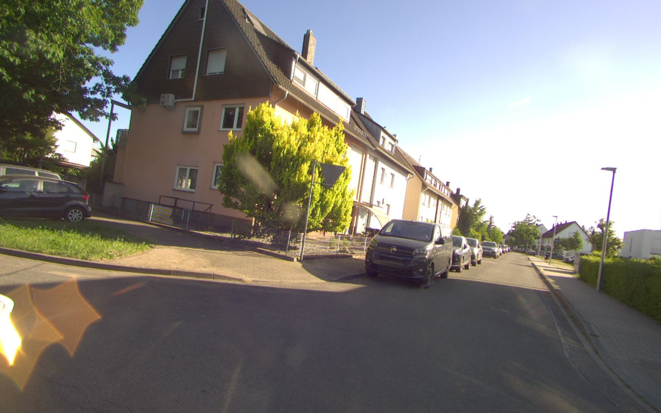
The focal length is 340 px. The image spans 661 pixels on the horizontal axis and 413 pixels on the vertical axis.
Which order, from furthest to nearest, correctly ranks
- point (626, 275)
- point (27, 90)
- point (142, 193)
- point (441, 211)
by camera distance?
point (441, 211) > point (142, 193) > point (27, 90) > point (626, 275)

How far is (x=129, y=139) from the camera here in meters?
20.8

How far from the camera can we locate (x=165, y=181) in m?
18.8

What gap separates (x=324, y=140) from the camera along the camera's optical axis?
1183cm

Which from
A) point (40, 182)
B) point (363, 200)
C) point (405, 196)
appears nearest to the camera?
point (40, 182)

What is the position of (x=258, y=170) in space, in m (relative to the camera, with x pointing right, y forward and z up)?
(-2.47, 11.42, 1.46)

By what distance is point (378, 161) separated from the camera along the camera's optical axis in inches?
1071

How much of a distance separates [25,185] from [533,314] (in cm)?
1616

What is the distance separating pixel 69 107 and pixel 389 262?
55.5ft

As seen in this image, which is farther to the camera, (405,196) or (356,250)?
(405,196)

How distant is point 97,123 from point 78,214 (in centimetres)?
629

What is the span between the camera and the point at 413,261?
30.0 ft

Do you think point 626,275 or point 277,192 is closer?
point 277,192

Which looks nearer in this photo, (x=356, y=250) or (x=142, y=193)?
(x=356, y=250)

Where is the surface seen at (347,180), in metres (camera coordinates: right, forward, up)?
(0.54, 12.21, 1.23)

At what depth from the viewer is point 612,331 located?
724 cm

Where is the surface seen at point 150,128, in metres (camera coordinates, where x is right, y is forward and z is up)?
(-10.63, 19.87, 4.90)

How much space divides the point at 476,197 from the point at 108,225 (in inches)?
2572

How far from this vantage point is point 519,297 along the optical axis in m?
10.7

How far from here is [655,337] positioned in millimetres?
7148

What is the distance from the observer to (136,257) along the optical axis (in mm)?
7676

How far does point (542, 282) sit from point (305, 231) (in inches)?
522

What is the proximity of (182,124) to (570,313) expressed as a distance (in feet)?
61.7
